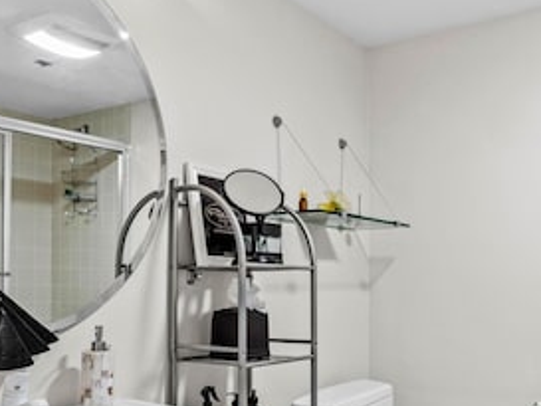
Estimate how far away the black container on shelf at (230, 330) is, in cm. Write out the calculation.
Edge pixels: (210, 333), (269, 333)
Real span ~ 17.6 cm
Apparent span = 269 - 210 = 59 px
Focal length ~ 630 px
Depth = focal length * real span / apparent span = 630 * 17.6 / 59 = 187.9 cm
